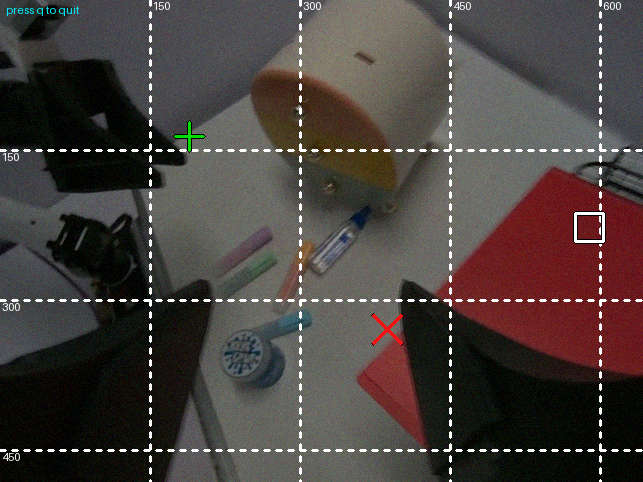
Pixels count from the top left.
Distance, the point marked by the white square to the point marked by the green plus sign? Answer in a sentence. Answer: Measured point to point, the point marked by the white square and the point marked by the green plus sign are 0.788 m apart.
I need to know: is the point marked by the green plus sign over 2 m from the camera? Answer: no
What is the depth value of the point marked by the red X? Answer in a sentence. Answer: The camera sees the point marked by the red X at a depth of 0.533 m.
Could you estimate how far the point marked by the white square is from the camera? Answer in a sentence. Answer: The point marked by the white square sits 0.288 m from the camera.
